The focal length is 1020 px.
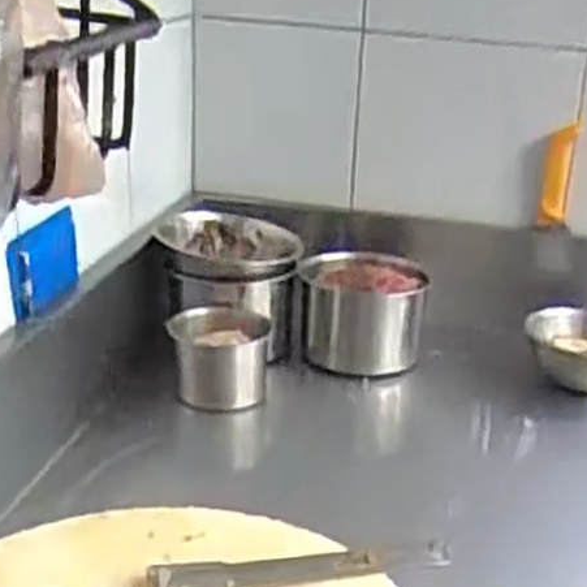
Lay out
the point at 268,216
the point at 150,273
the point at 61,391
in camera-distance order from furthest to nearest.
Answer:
the point at 268,216 > the point at 150,273 > the point at 61,391

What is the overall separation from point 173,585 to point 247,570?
0.055 m

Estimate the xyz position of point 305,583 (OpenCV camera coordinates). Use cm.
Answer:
(0.8, 21.0, 72.2)

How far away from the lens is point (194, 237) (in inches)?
55.12

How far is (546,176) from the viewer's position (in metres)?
1.419

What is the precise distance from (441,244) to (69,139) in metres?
1.139

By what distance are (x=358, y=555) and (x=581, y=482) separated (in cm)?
41.9

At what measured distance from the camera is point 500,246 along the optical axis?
57.53 inches

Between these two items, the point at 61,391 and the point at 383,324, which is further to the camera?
the point at 383,324

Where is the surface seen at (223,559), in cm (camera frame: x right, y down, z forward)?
(-5.3, 19.9, 75.5)

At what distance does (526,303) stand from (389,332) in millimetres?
265

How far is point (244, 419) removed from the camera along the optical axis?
1.220 metres

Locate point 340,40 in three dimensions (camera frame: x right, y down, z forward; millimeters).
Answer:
(72, -374, 1598)

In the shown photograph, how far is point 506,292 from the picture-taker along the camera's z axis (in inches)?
58.10

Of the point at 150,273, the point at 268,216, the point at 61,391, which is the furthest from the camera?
the point at 268,216

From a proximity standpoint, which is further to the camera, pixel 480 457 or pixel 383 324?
pixel 383 324

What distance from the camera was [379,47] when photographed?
4.781ft

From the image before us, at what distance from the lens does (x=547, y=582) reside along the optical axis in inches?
35.44

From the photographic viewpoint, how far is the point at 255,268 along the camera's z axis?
1.284 metres

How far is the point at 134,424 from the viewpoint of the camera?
46.59 inches

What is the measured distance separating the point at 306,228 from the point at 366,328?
209 mm

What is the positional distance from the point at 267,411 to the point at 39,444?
0.269m

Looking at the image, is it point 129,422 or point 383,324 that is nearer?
point 129,422
